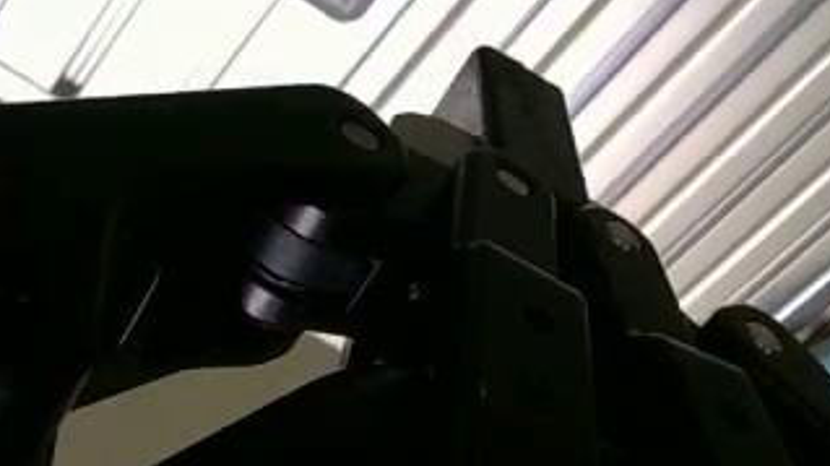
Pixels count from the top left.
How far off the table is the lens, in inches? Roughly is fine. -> The camera is at 14 inches.
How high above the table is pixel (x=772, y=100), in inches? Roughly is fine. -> It's 0 inches up.
